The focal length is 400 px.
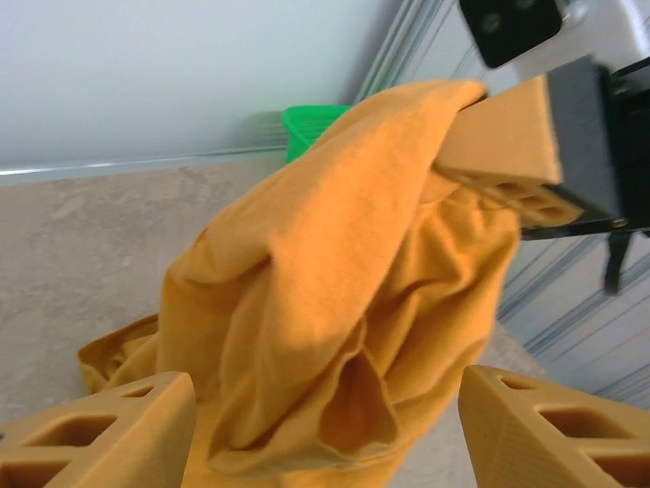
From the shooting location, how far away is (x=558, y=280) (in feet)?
2.094

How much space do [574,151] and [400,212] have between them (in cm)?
6.1

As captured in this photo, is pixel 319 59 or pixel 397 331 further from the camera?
pixel 319 59

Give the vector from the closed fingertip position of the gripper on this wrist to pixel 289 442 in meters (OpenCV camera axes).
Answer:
(-0.011, 0.032, 0.035)

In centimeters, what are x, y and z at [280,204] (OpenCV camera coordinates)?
(-1.2, -1.1, 12.3)

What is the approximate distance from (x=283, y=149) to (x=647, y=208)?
0.681 m

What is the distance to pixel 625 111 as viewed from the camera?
6.01 inches

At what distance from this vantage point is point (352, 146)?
122mm

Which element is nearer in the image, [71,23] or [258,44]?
[71,23]

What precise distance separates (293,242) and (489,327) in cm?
8.8

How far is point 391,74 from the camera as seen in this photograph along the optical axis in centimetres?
78.0

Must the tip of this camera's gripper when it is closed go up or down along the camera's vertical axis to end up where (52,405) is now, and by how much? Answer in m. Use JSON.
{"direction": "down", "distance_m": 0.106}

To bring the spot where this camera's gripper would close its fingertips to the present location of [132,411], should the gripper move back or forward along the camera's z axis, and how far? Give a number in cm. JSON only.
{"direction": "back", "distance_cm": 2.2}

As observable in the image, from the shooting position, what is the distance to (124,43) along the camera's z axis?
1.744ft

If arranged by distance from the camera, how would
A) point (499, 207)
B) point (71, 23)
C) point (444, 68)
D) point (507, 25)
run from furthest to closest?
point (444, 68) → point (71, 23) → point (507, 25) → point (499, 207)

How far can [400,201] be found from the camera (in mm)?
120

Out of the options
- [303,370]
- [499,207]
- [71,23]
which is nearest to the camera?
[303,370]

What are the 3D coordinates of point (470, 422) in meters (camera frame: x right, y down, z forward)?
(0.034, 0.041, 0.089)

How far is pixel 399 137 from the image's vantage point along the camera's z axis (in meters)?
0.121

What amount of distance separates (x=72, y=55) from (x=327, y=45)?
0.430 meters

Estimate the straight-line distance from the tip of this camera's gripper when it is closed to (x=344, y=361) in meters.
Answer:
0.037

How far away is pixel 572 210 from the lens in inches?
5.34

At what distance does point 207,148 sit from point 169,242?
306mm

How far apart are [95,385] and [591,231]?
0.385 metres

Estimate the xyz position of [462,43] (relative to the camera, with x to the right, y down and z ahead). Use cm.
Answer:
(24.2, -33.8, 67.0)

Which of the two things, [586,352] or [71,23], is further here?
[586,352]

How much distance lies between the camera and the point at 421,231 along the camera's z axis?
0.146 meters
